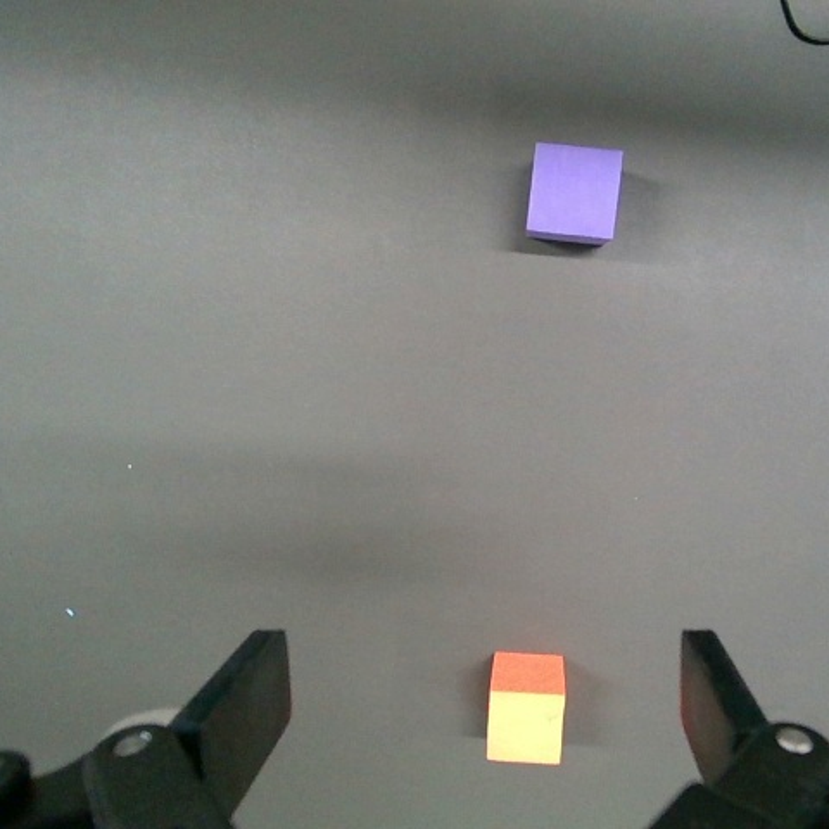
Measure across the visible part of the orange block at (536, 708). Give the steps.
Actual span ~ 5.9 cm
Edge pixels: (489, 706), (563, 710)
Span in the image = sqrt((563 - 489)**2 + (710 - 706)**2) = 74 px
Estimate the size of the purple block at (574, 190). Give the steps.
Actual span ~ 6.3 cm
Edge pixels: (569, 240), (580, 148)
Span in the image = sqrt((580 - 569)**2 + (240 - 148)**2) = 93 px
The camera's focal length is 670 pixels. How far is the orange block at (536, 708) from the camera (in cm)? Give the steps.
Depth = focal length * actual span / span in the image = 670 * 5.9 / 74 = 53.4 cm
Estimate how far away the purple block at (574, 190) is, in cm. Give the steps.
Depth = focal length * actual span / span in the image = 670 * 6.3 / 93 = 45.4 cm
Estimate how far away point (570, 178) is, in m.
0.462
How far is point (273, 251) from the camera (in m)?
0.532
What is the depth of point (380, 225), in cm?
52.7
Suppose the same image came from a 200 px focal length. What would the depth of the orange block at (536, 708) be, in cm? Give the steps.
Depth = focal length * actual span / span in the image = 200 * 5.9 / 74 = 15.9 cm
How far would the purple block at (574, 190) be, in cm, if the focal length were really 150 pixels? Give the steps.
Depth = focal length * actual span / span in the image = 150 * 6.3 / 93 = 10.2 cm
